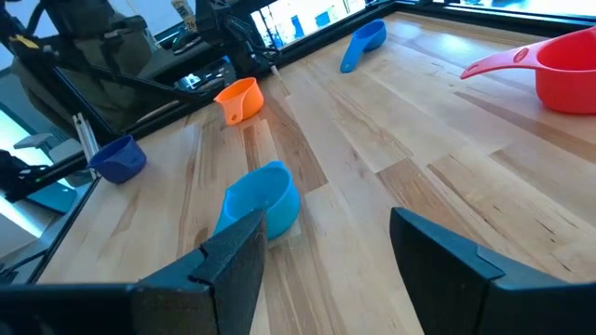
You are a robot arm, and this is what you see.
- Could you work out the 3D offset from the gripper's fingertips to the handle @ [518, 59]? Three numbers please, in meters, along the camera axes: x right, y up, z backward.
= [0.187, 0.119, -0.167]
